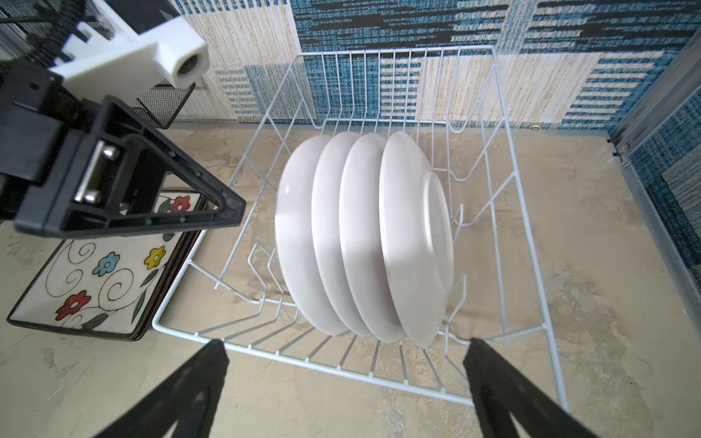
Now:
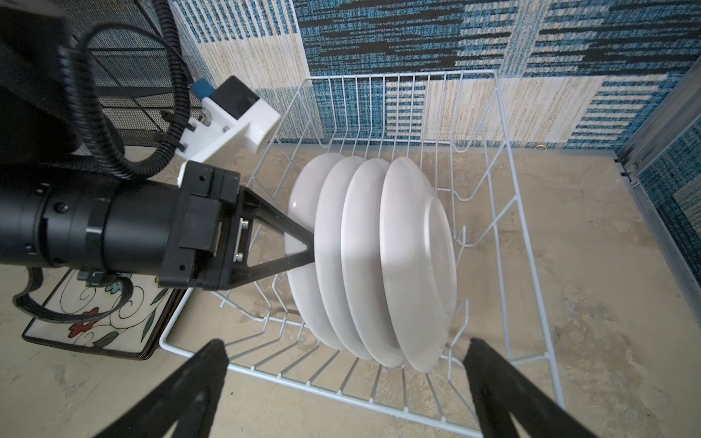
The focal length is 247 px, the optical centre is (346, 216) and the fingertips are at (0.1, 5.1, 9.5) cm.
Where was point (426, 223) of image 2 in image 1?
[425, 201]
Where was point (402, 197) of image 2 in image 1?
[401, 174]
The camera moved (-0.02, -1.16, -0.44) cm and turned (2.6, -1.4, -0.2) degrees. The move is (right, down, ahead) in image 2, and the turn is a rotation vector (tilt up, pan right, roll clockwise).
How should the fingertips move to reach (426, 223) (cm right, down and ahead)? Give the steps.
In image 1: (425, 201)
Lens distortion: small, but non-square pixels can throw off triangulation
Depth: about 19.7 cm
Right of the camera = (x - centre x) * depth / focal length = (426 - 346) * 19.7 / 247 = 6.4 cm
Down from the camera = (y - centre y) * depth / focal length = (223 - 216) * 19.7 / 247 = 0.6 cm
From the fingertips = (right, down, depth) - fingertips = (6.4, 0.6, 19.7) - (0.1, 5.1, 9.5) = (6.3, -4.5, 10.2) cm
Between the fingers? no
